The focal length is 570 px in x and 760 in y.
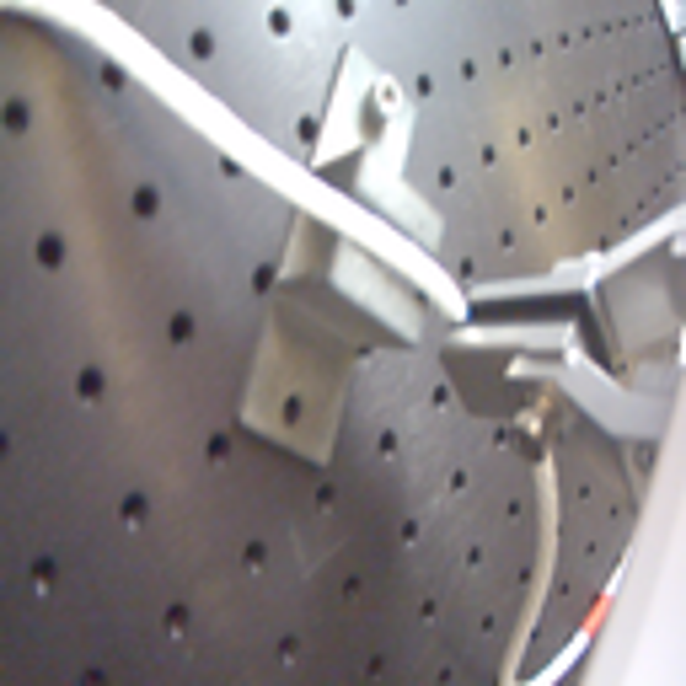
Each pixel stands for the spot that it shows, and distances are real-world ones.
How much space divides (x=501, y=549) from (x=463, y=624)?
26 mm

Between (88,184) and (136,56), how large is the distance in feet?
0.081

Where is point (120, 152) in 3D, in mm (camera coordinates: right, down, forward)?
(-53, -34, 121)

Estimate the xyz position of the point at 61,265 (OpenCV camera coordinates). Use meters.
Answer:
(-0.063, -0.014, 0.114)

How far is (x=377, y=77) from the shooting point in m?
0.162

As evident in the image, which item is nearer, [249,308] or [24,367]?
[24,367]

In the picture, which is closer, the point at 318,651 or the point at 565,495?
the point at 318,651

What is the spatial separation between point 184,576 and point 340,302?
6.3 cm

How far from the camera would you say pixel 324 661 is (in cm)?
15.6

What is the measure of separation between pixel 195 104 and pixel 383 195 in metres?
0.046

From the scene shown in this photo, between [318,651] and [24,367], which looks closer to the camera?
[24,367]

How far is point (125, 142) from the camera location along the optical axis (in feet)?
0.398

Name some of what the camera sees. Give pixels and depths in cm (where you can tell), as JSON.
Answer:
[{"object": "cable", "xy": [243, 131]}, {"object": "grey fixture", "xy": [318, 281], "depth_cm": 12.7}]

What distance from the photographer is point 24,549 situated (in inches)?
4.26

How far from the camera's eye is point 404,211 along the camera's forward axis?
13.5 cm

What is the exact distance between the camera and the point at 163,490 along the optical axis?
128mm

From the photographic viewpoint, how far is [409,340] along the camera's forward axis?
5.37 inches

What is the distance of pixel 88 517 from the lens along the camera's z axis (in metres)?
0.117
